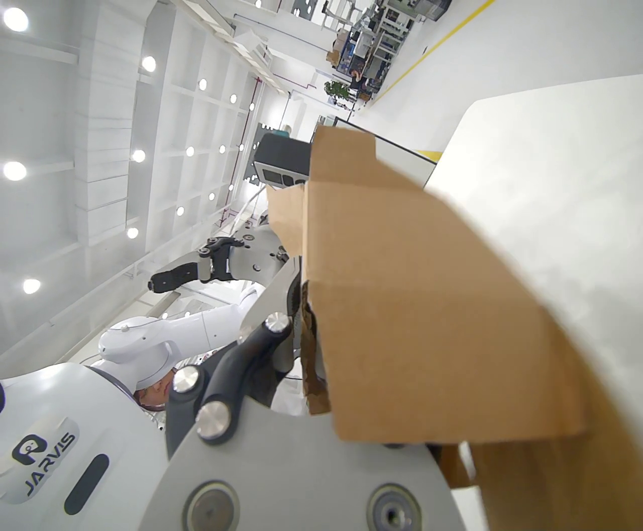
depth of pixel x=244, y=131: 21.0 feet.
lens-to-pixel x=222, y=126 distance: 18.6 feet.
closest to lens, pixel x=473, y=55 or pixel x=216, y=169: Pixel x=473, y=55.
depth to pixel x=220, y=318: 1.7 feet.
